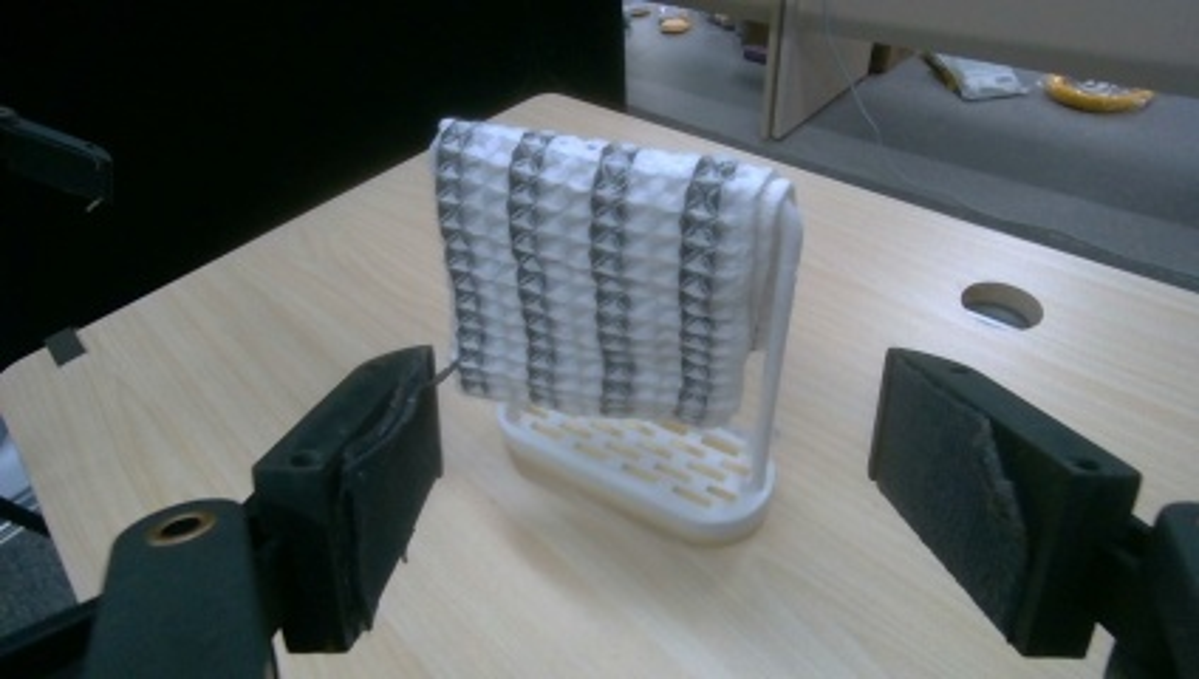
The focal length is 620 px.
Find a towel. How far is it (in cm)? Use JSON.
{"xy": [615, 239], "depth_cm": 22.8}
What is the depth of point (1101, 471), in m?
0.065
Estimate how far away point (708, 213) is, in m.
0.204
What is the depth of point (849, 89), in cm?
203.1
